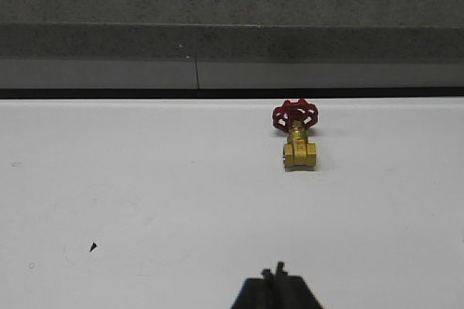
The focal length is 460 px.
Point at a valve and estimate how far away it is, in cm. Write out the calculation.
Location: (293, 118)
Endpoints: (295, 102), (295, 167)
Size in pixels = 167 - 102 = 65 px
Actual size: about 7.2 cm
Distance = focal length * actual size / size in pixels = 460 * 7.2 / 65 = 51.0 cm
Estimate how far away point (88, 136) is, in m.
0.517
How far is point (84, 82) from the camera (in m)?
0.554
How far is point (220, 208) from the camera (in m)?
0.451
